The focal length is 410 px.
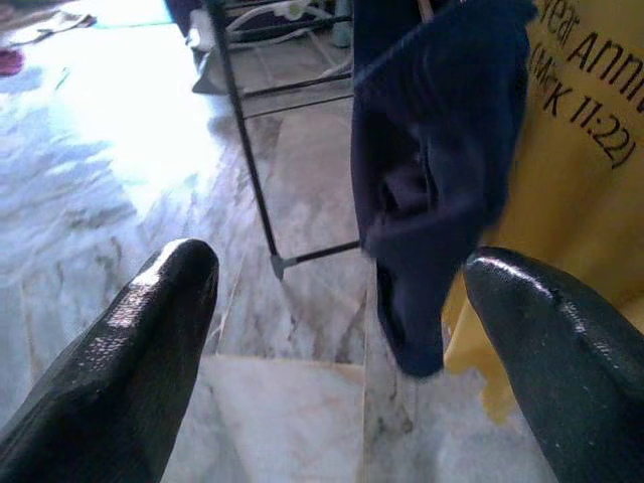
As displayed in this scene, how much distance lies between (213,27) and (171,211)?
552 mm

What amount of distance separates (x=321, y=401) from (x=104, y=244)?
2.251 ft

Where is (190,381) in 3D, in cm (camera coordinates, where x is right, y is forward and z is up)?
(-2.8, 8.4, -3.0)

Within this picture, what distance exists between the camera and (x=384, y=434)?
0.72 metres

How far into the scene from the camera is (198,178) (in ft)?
3.87

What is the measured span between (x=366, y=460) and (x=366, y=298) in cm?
32.3

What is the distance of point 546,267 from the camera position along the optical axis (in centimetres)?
8.4

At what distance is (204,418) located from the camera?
29.45 inches

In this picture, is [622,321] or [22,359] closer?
[622,321]

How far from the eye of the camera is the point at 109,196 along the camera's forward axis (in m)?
1.15

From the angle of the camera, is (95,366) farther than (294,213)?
No

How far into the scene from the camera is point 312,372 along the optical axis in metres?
0.80

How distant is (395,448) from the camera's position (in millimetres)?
705

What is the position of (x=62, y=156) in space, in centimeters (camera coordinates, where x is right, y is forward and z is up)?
(-83.5, 128.1, 26.3)

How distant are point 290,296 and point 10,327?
61.9cm

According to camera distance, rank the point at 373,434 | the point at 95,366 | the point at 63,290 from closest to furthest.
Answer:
the point at 95,366
the point at 373,434
the point at 63,290

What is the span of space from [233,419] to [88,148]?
1.03 metres

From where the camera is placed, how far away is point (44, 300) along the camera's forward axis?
928mm

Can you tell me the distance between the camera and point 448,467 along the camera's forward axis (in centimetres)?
68.3

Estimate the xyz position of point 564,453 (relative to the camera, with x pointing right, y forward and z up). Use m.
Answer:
(0.041, 0.068, -0.036)

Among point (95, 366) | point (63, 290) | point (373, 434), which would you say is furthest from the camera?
point (63, 290)

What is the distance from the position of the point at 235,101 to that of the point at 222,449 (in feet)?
2.06

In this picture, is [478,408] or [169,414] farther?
[478,408]
